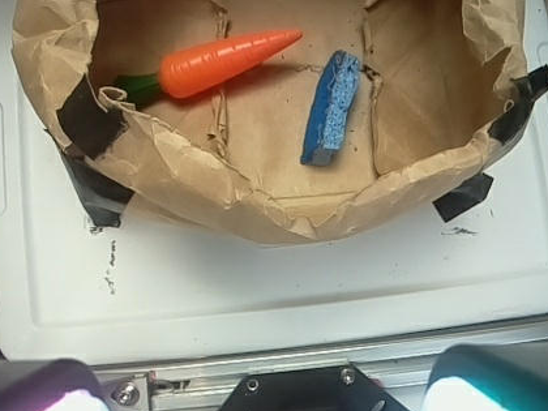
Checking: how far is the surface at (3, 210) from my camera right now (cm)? around 29.7 cm
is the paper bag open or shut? It's open, with its inside visible.
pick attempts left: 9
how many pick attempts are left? There are 9 pick attempts left.
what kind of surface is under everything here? It's a white, smooth surface with a few dark scuff marks.
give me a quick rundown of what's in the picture A toy-looking orange carrot and a blue sponge lie inside a brown paper bag taped down with black tape, with parts of a gripper along the bottom edge.
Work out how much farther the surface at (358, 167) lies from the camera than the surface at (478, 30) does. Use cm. around 8.8 cm
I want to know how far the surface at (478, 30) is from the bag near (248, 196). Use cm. around 14.7 cm
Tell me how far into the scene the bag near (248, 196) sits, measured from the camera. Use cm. around 17.0 cm
